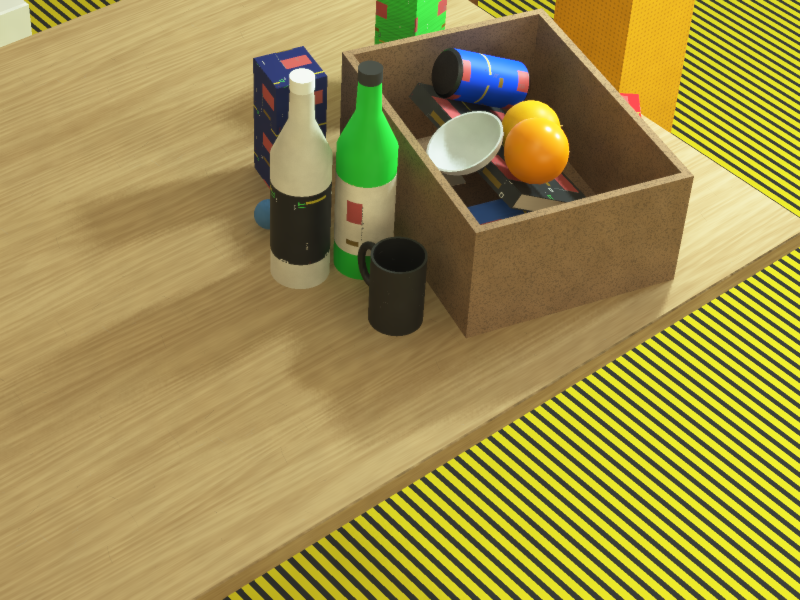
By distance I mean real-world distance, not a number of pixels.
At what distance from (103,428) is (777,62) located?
8.777 ft

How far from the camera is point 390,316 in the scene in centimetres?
220.3

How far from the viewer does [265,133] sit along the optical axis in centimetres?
237.9

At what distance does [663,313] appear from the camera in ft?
7.472

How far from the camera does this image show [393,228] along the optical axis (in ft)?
7.488

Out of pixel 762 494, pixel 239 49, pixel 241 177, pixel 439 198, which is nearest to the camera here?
pixel 439 198

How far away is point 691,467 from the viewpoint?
333.2cm

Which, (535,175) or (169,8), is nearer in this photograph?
(535,175)

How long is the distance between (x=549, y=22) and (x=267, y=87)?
16.18 inches

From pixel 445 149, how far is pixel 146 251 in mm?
407

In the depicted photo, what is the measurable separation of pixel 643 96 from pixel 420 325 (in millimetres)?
1808

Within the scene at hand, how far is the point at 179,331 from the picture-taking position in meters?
2.213

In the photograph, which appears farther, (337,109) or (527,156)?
(337,109)

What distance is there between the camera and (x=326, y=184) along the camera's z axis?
2.189m

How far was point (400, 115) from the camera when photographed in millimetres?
2479

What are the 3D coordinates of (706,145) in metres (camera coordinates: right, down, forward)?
(0.694, -0.350, 4.074)

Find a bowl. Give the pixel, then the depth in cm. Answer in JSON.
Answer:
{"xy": [466, 143], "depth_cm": 230.7}

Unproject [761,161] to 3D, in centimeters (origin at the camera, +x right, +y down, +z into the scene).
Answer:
(81.2, -31.1, 403.9)

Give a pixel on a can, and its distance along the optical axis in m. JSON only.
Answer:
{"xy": [480, 79], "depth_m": 2.358}
